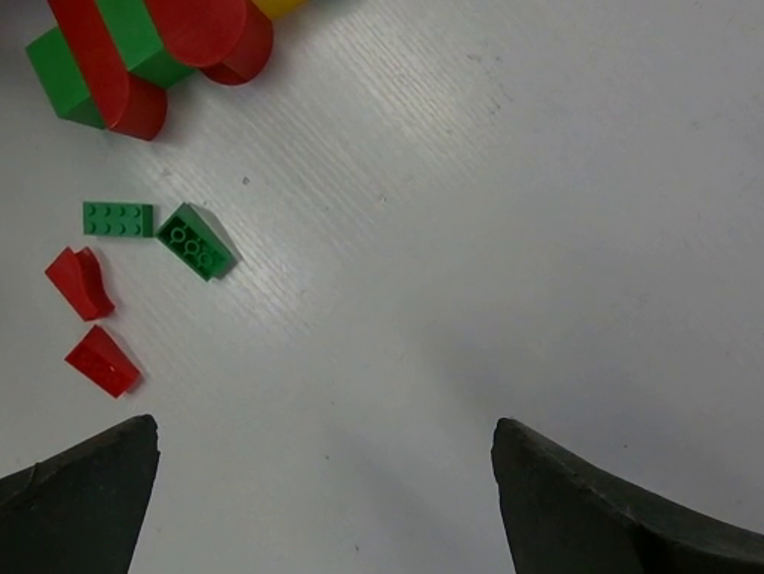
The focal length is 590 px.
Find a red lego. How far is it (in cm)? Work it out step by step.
Pixel: (96, 356)
Opposite edges: (80, 341), (131, 386)
Span in pixels = √((131 - 80)² + (386 - 341)²) = 68 px
Actual span ≈ 3.2 cm
Distance from the camera = focal length × actual span / span in pixels = 590 × 3.2 / 68 = 27.8 cm
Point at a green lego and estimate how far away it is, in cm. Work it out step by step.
Pixel: (186, 233)
Opposite edges: (171, 218), (225, 272)
Span in pixels = √((225 - 171)² + (272 - 218)²) = 76 px
Actual span ≈ 3.4 cm
Distance from the camera = focal length × actual span / span in pixels = 590 × 3.4 / 76 = 26.4 cm
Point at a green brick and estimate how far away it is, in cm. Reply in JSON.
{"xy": [53, 60], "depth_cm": 24.5}
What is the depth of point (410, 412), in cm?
27.3
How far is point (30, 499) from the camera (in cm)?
9.2
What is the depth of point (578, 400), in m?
0.256
